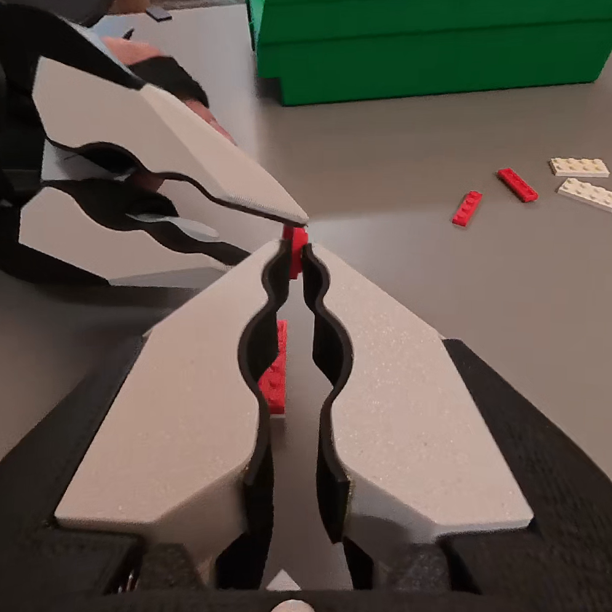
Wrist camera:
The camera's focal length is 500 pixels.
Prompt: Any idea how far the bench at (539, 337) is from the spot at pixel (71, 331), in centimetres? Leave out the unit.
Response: 21.9

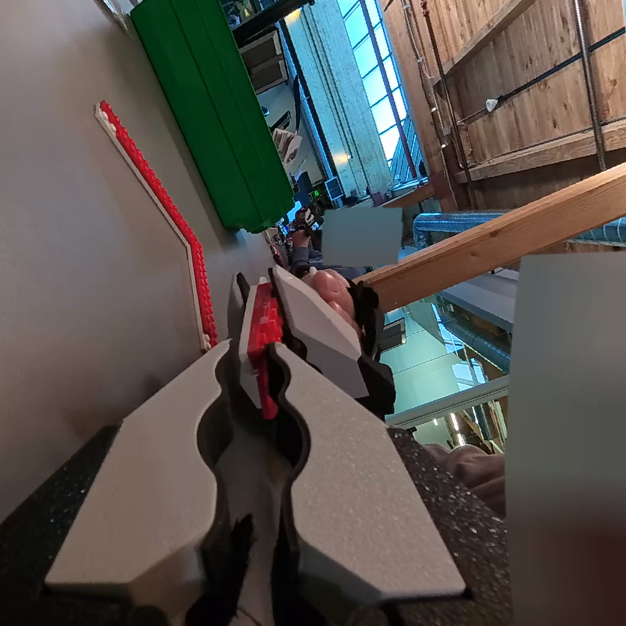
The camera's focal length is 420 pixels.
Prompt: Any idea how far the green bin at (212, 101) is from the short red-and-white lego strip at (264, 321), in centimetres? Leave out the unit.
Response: 49.4

